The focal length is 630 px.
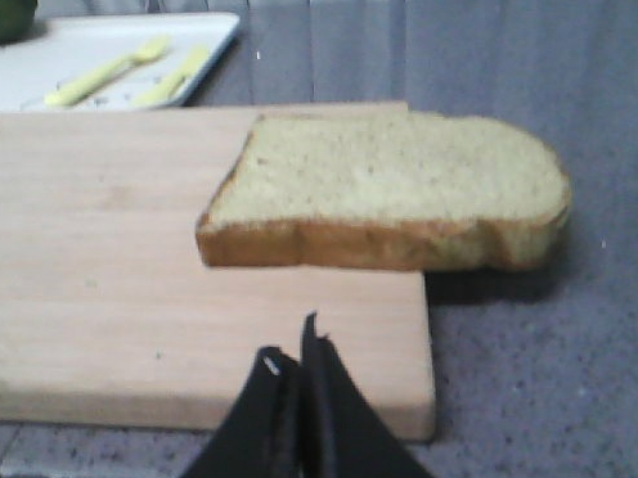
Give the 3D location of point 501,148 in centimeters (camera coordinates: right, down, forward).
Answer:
(8.0, -4.0, 28.5)

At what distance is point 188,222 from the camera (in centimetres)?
27.7

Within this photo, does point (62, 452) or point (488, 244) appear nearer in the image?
point (62, 452)

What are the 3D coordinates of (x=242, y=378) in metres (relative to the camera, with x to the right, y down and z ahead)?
(-0.024, 0.043, 0.195)

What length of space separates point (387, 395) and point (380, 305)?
4.2cm

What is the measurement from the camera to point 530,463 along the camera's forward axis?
0.184 m

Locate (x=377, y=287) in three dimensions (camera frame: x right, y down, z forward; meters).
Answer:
(0.021, 0.017, 0.231)

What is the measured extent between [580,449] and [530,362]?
1.41 inches

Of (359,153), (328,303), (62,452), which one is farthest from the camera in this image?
(359,153)

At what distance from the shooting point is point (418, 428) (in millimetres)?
188

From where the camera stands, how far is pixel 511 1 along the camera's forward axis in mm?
669

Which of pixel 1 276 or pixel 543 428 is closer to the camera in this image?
pixel 543 428

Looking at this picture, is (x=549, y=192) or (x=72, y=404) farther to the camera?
(x=549, y=192)

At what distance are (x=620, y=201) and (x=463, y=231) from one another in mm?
120

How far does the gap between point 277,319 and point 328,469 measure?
0.468 ft

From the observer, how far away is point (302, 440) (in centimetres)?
9.8

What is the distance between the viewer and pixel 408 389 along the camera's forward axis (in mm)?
188

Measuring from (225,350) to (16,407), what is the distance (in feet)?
0.226

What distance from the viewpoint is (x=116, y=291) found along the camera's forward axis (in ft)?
0.774

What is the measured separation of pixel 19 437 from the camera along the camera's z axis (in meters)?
0.199

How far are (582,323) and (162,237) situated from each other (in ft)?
0.546

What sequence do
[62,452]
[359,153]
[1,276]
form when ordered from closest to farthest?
[62,452]
[1,276]
[359,153]

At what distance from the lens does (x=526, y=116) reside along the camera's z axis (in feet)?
1.326
